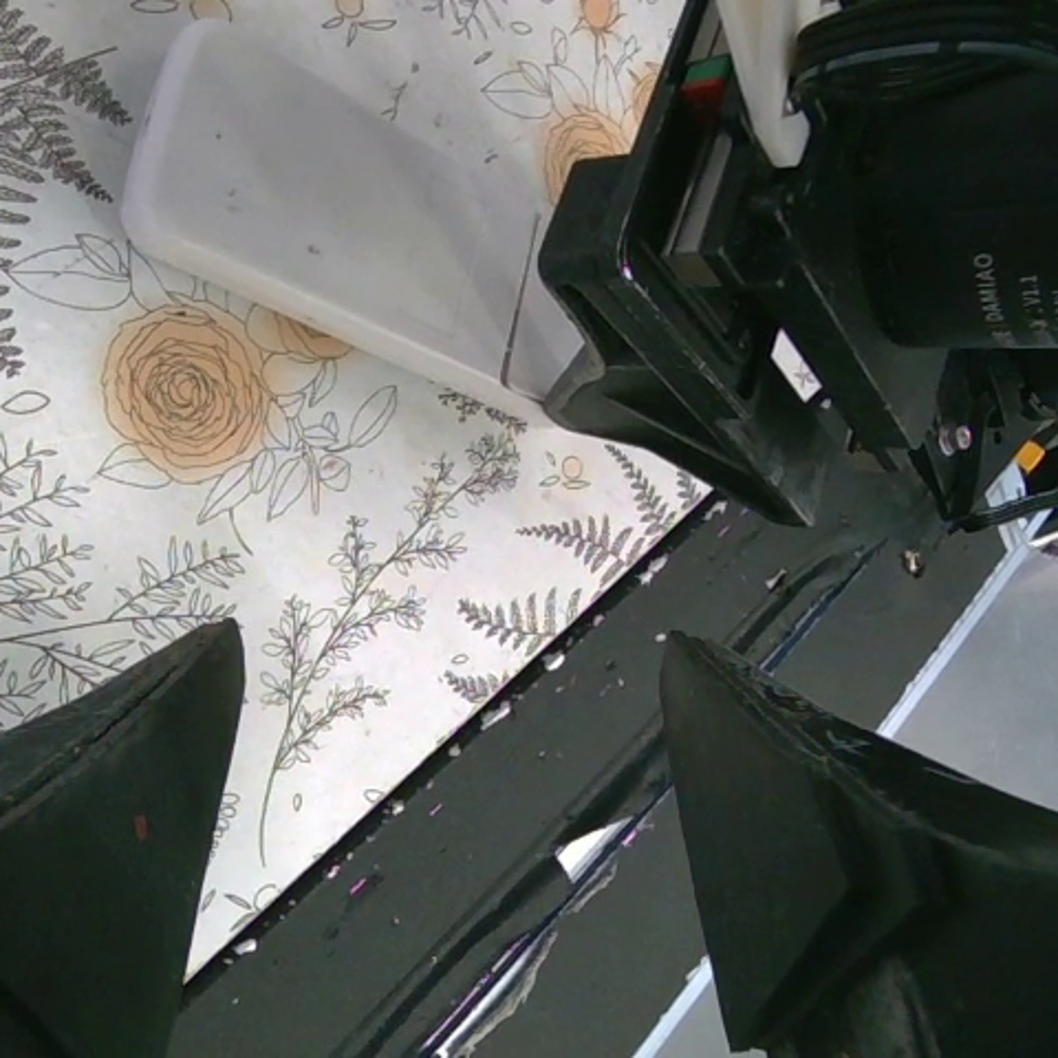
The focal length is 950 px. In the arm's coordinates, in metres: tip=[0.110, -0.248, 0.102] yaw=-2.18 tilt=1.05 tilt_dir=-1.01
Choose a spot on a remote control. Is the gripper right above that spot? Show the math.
Remote control: pixel (347, 221)
Going straight down, the gripper lands at: (237, 633)
Offset right in the picture ≈ 0.018 m
Offset up in the picture ≈ 0.098 m
Picture right, in the arm's axes = (cos(yaw), sin(yaw)) = (cos(-2.18), sin(-2.18)) = (-0.572, -0.820)
Picture up, in the arm's axes = (-sin(yaw), cos(yaw)) = (0.820, -0.572)
Move = offset right × picture right + offset up × picture up = 0.018 × (-0.572, -0.820) + 0.098 × (0.820, -0.572) = (0.070, -0.071) m
New position = tip + move = (0.110, -0.248) + (0.070, -0.071) = (0.180, -0.319) m
Distance to move = √(0.070² + (-0.071)²) = 0.100 m
Lined up (within 0.02 m)? 0.100 ≥ 0.02, so no
